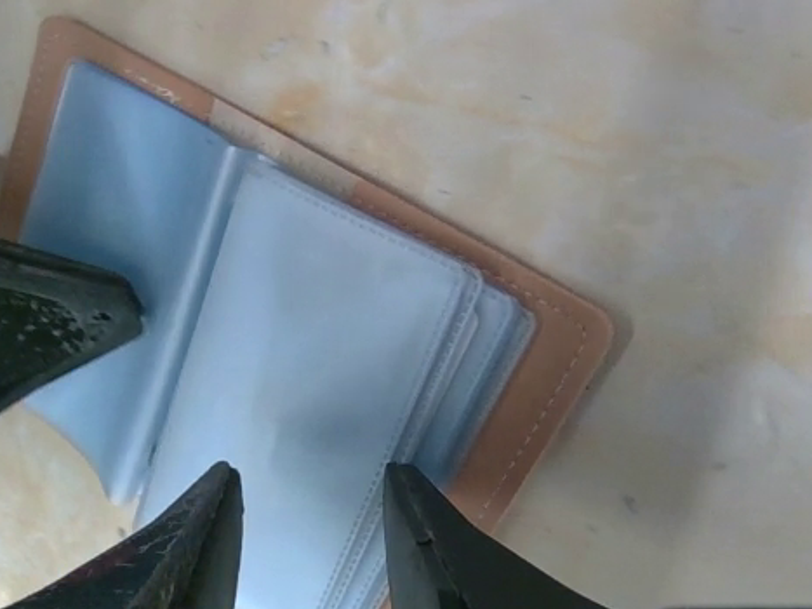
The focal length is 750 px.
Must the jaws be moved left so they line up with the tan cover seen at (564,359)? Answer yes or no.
No
